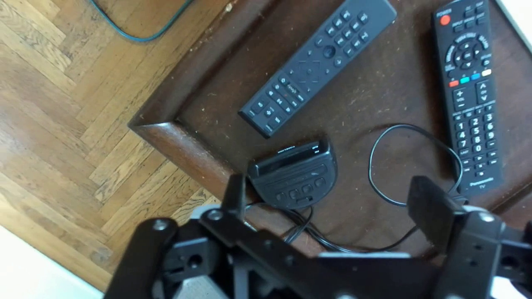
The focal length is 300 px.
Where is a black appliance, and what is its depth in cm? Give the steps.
Position in the image: (291, 179)
Edge pixels: (257, 193), (336, 161)
Apparent size = √((336 - 257)² + (193 - 161)²) = 85 px
Physical size ≈ 9.2 cm
Distance = focal length · physical size / apparent size = 300 · 9.2 / 85 = 32.5 cm
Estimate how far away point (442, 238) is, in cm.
12.9
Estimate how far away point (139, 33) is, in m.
0.933
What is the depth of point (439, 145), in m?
0.360
